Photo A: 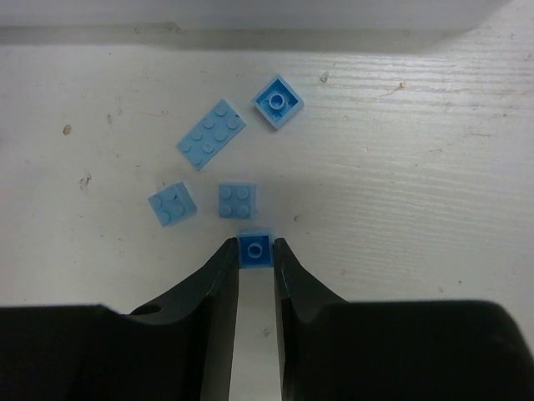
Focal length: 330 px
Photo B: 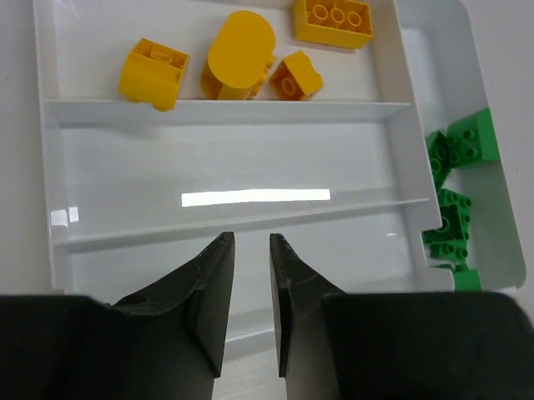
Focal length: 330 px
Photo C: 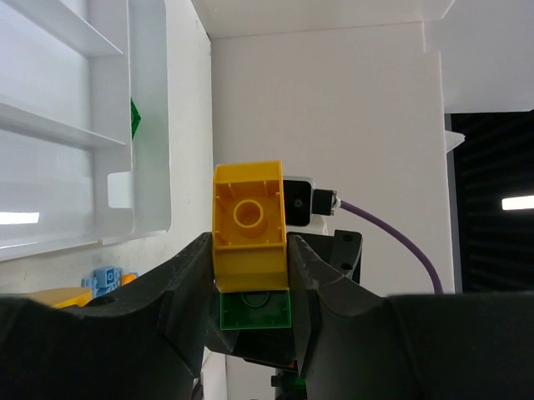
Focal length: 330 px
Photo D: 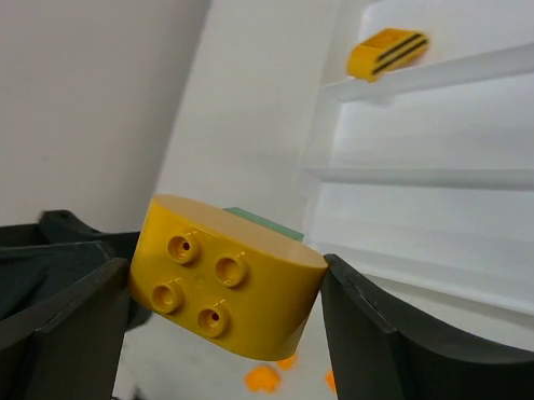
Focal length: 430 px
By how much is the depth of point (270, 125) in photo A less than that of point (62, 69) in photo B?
2.4 inches.

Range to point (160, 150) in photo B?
~8.9 inches.

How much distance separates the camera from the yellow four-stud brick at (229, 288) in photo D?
~4.6 inches.

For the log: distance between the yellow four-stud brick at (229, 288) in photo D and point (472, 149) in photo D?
~10.0 inches.

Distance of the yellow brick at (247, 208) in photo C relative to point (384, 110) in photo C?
~28.2 inches.

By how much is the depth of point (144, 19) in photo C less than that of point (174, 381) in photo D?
5.8 inches.

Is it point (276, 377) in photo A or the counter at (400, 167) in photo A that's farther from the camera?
Point (276, 377) in photo A.

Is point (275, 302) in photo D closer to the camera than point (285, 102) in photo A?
Yes.

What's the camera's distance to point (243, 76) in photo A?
~5.9 inches.

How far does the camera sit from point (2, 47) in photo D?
~23.8 inches.

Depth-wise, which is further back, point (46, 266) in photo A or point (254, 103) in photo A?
Point (46, 266) in photo A.

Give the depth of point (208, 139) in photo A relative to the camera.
~6.0 inches.

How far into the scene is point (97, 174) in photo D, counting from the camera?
~28.2 inches.

